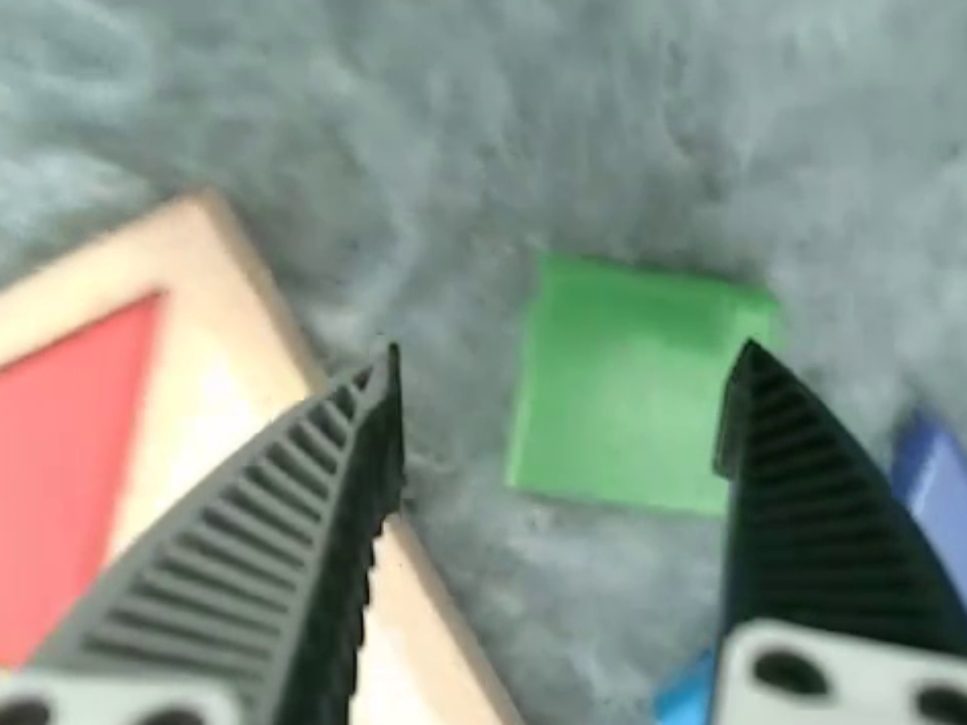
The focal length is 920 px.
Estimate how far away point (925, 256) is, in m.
0.136
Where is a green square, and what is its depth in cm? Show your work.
Location: (629, 350)
Edge pixels: (625, 502), (660, 274)
Apparent span = √((660 − 625)² + (502 − 274)²) = 231 px
Physical span ≈ 3.7 cm
Depth = focal length × physical span / apparent span = 920 × 3.7 / 231 = 14.7 cm
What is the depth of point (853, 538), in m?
0.089
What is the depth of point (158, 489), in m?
0.149
